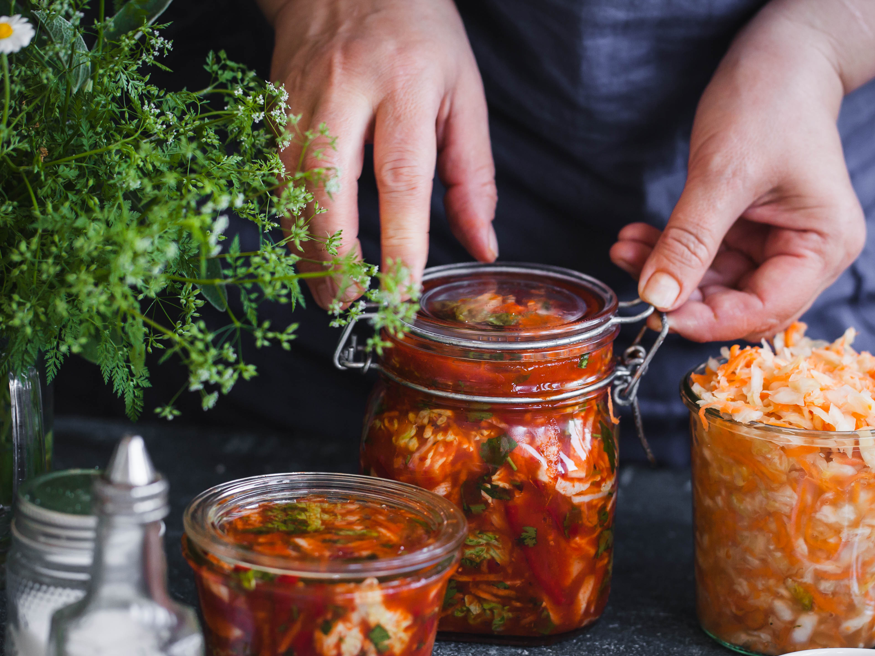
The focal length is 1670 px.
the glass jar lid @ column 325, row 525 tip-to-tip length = 11.1 cm.
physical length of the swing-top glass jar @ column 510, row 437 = 15.8 cm.
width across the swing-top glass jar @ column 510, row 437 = 10.8 cm.
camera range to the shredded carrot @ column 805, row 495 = 69.1 cm.
